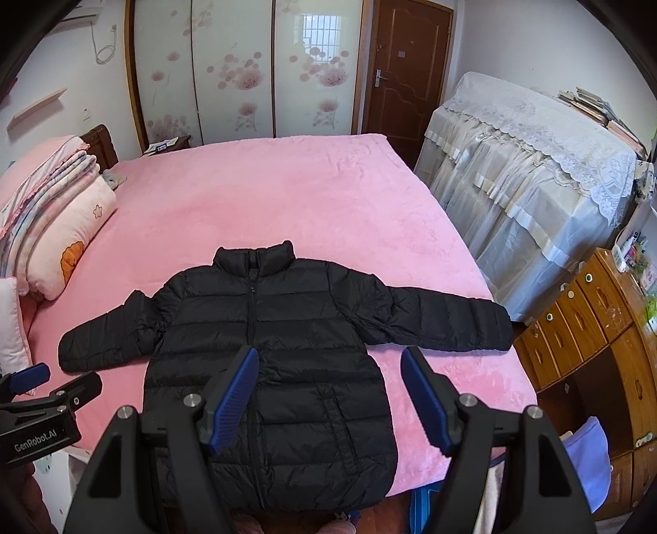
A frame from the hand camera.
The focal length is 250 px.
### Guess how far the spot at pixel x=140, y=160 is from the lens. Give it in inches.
49.1 inches

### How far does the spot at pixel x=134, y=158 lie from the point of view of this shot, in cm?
159.6 centimeters

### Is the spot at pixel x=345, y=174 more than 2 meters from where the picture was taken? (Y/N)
N

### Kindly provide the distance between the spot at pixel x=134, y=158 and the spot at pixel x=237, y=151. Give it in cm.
141.8 centimeters

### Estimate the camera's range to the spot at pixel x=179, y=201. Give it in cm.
87.2 centimeters

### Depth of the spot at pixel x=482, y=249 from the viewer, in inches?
48.1 inches

